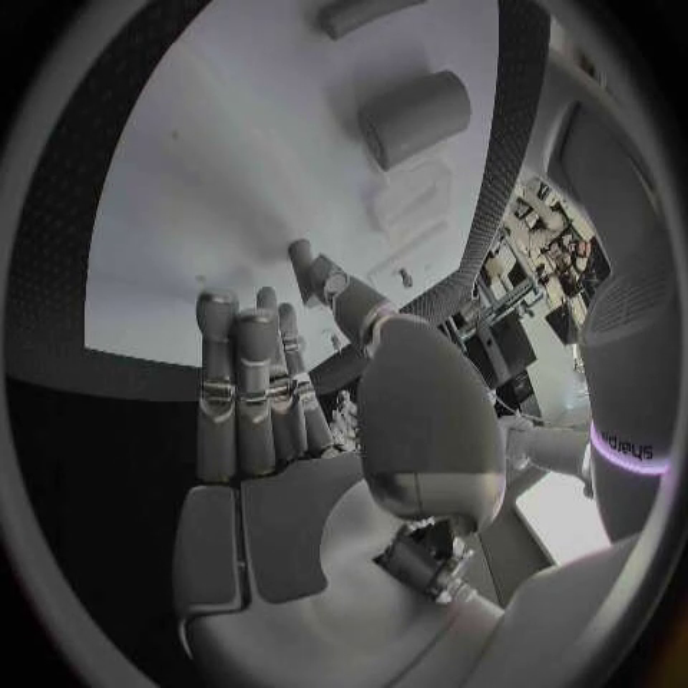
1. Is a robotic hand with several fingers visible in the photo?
Yes, a grey robotic hand with several fingers is visible.
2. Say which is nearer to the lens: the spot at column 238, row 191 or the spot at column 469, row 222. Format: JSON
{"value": "spot at column 238, row 191"}
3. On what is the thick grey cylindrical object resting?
On the pale, flat surface
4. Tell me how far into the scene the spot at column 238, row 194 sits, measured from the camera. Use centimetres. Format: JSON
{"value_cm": 8.7}
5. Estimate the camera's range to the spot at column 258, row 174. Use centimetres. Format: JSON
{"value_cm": 8.5}
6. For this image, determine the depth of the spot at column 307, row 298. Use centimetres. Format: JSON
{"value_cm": 11.4}
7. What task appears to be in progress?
The robotic hand appears to be reaching over a pale work surface, possibly to handle the objects on it.
